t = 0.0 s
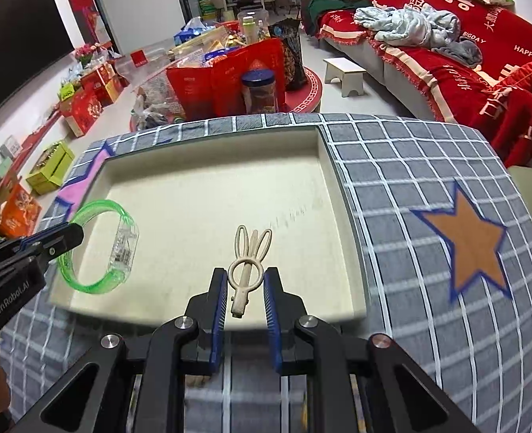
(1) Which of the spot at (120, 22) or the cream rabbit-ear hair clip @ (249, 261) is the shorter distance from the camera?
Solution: the cream rabbit-ear hair clip @ (249, 261)
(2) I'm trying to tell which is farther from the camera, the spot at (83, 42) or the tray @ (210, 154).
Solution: the spot at (83, 42)
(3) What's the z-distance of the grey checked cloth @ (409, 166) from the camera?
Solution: roughly 10.4 inches
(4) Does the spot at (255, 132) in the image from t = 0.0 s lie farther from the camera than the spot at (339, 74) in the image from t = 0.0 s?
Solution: no
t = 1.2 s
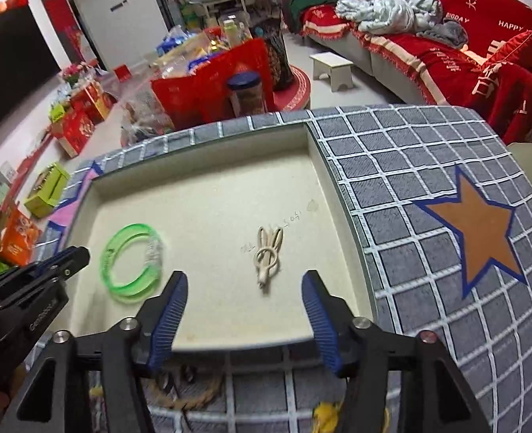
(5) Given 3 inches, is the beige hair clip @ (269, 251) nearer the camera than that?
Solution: no
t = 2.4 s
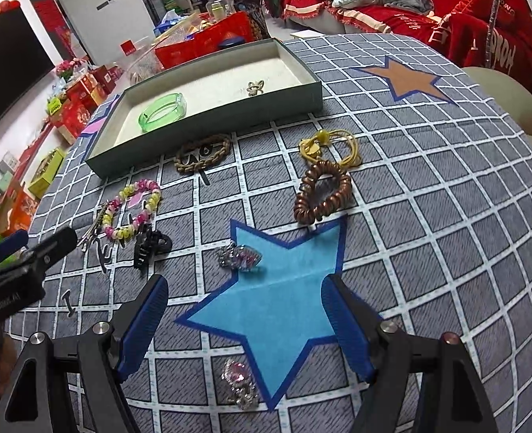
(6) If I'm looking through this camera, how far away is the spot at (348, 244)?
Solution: roughly 6.4 inches
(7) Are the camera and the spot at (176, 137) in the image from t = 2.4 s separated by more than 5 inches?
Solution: yes
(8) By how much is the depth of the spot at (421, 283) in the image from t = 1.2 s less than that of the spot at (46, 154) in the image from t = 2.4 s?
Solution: 46.4 inches
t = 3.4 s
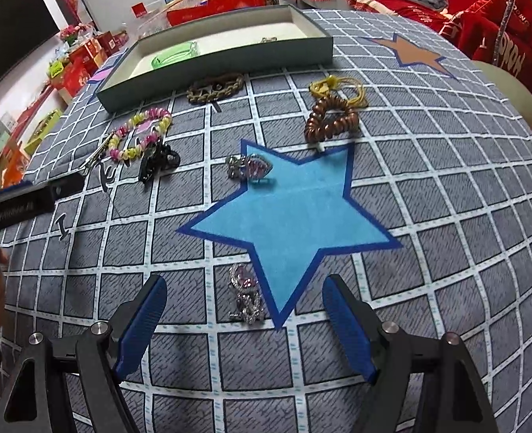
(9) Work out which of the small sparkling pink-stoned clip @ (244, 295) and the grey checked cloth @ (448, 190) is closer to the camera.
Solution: the small sparkling pink-stoned clip
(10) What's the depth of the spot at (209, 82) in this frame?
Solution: roughly 9.4 inches
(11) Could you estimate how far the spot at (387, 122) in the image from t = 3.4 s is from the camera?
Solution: roughly 7.3 inches
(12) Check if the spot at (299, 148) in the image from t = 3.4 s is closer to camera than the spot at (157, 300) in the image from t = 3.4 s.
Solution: no
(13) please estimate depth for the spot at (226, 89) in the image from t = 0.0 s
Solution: roughly 23.0 inches
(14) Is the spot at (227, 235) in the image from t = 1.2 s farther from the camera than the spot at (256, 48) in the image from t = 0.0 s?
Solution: no
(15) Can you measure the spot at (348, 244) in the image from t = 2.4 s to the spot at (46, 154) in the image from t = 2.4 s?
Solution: roughly 89.1 inches
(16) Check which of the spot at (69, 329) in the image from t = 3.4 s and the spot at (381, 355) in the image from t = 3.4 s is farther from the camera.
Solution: the spot at (69, 329) in the image from t = 3.4 s
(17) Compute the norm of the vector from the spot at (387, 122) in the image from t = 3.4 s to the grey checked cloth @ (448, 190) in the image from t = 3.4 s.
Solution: roughly 3.1 inches
